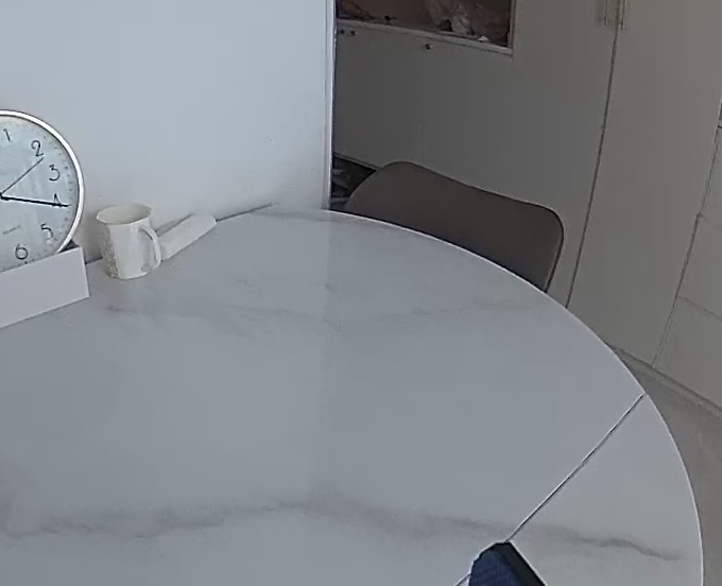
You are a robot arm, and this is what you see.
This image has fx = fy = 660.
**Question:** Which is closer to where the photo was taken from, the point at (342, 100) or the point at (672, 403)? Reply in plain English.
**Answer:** The point at (672, 403), it seems.

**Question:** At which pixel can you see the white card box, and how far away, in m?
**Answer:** (26, 304), 0.84 metres

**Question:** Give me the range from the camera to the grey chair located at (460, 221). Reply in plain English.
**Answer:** About 1.21 metres.

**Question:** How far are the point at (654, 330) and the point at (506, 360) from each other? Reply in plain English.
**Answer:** 1.56 metres

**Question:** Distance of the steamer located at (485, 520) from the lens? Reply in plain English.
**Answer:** I'd need a view that shows the steamer, and this one doesn't.

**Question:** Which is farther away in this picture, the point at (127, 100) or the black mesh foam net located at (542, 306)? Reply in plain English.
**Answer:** I can't spot any black mesh foam net.

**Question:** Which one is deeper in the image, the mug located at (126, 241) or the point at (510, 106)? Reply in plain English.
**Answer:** I think the point at (510, 106).

